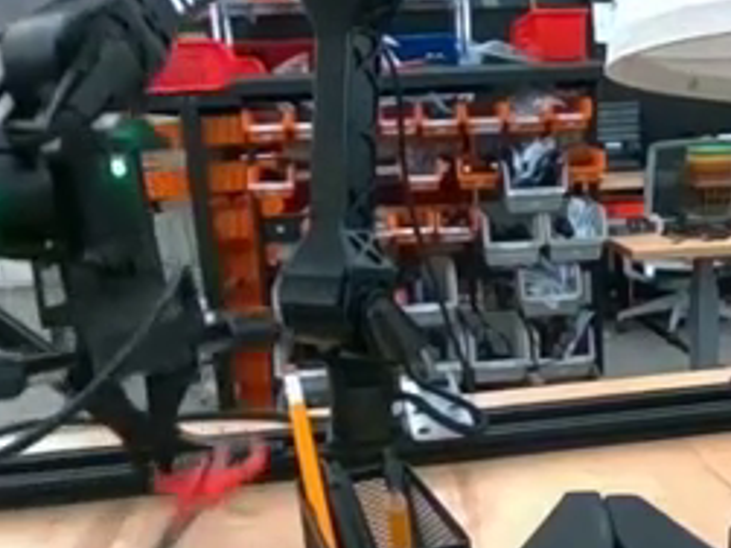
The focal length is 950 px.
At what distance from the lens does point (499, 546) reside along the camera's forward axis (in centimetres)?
56.4

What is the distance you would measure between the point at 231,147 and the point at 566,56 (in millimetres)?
903

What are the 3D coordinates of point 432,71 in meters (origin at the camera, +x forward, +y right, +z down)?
(2.284, 0.167, -0.473)

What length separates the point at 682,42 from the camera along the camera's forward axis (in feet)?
1.46

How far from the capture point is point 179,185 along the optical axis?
2.70 m

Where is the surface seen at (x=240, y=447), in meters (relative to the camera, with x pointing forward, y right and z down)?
(0.723, -0.092, 0.132)

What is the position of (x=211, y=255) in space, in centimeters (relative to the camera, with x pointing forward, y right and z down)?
(263.2, -40.1, -4.3)

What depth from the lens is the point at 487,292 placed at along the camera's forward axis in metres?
2.33

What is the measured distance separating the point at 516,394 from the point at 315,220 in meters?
0.26

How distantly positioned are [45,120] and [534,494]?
0.38 m

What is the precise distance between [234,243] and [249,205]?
4.43 inches

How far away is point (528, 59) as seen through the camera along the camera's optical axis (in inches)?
90.48

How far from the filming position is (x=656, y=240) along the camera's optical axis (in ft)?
7.73

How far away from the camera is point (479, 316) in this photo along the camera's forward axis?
7.642ft

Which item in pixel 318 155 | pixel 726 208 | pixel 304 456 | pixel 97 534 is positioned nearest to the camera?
pixel 304 456

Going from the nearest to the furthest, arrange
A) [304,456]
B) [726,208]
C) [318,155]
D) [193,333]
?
[304,456]
[193,333]
[318,155]
[726,208]

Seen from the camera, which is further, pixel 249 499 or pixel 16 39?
pixel 249 499

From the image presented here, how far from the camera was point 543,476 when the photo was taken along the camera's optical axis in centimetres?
66.8

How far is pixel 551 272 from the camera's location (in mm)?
2268

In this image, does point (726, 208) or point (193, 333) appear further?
point (726, 208)

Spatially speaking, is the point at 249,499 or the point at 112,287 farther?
the point at 249,499

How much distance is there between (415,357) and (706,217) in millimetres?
2056

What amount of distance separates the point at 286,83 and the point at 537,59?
0.64 m
